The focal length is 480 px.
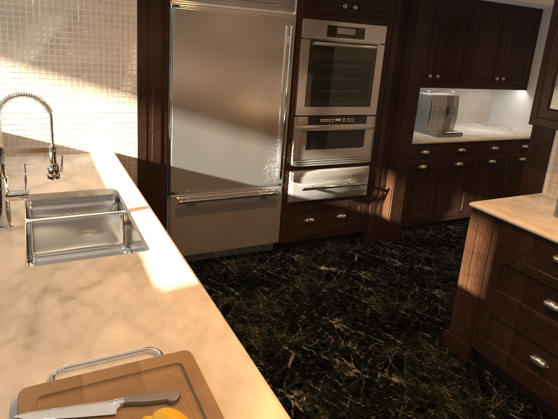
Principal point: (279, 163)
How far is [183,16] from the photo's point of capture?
3.06m

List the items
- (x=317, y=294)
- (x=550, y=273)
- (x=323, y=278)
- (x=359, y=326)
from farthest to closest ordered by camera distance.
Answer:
(x=323, y=278)
(x=317, y=294)
(x=359, y=326)
(x=550, y=273)

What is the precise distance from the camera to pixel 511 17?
187 inches

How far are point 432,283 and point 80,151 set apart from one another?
265 cm

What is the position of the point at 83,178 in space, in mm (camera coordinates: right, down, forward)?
(-1030, 77, 2529)

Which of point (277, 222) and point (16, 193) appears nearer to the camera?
point (16, 193)

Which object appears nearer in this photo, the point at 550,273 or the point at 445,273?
the point at 550,273

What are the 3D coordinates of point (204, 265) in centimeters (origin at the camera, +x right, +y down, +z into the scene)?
(-56, 76, 362)

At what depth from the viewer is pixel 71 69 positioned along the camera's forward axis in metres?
2.85

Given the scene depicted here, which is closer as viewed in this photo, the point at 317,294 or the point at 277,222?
the point at 317,294

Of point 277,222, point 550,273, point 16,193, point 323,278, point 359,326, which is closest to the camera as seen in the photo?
point 16,193

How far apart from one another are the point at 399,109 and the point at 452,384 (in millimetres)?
2195

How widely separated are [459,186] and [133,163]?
3.09 m

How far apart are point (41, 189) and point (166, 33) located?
4.16 ft

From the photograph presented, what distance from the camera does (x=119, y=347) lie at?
4.06 ft

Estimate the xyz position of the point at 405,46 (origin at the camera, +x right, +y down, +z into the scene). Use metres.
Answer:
(1.03, -0.95, 3.91)

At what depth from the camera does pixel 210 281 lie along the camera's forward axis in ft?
11.1

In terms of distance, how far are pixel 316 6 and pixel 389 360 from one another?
2.39 meters

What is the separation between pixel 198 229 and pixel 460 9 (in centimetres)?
309

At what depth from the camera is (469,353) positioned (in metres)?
2.73

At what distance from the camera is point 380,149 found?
4.09 meters

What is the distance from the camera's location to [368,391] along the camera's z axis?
2.44 m

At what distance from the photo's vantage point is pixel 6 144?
280cm
